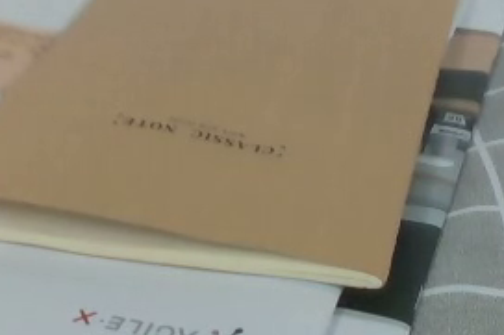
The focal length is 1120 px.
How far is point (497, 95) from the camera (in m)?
0.426
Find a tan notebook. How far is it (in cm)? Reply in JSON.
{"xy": [226, 111], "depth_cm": 39.0}
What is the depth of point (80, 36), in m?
0.434
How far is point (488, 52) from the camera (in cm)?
44.7
